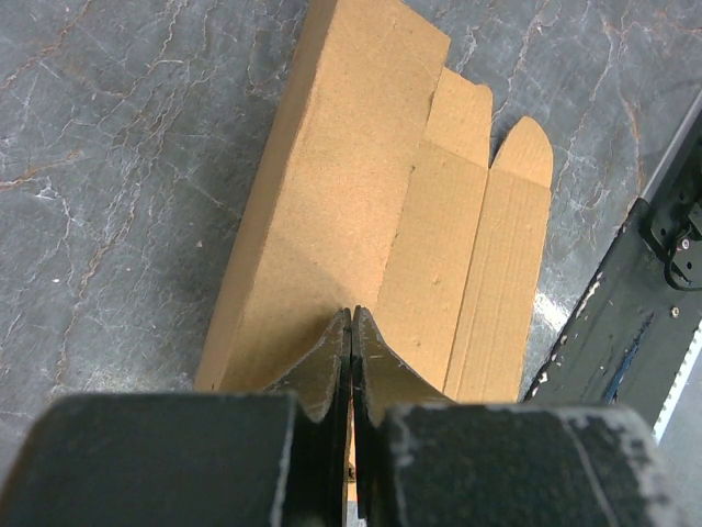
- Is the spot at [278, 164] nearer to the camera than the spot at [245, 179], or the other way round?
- The spot at [278, 164]
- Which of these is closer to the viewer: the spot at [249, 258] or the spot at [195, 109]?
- The spot at [249, 258]
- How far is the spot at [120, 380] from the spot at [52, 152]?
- 0.11 meters
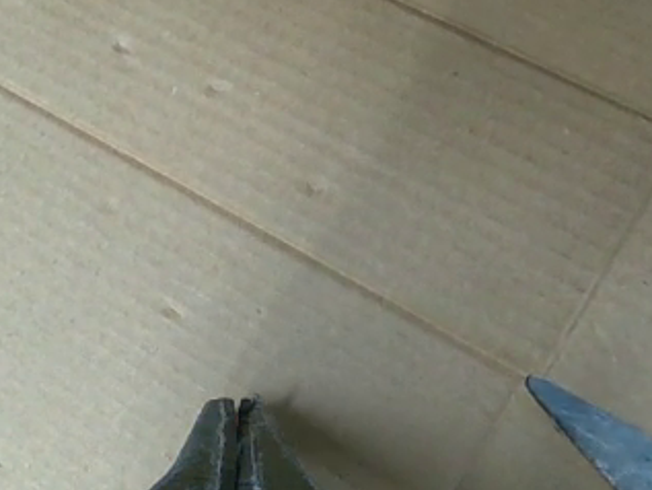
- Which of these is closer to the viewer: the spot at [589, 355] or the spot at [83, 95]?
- The spot at [589, 355]
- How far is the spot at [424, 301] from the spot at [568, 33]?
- 0.05 meters
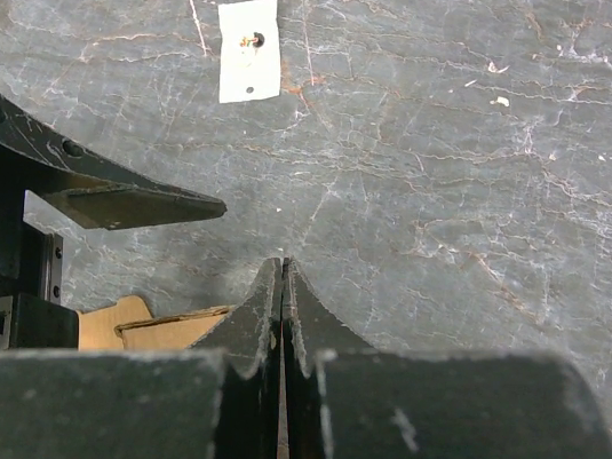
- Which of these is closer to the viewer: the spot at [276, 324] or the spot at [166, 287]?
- The spot at [276, 324]
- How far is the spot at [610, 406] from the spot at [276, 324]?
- 0.22 meters
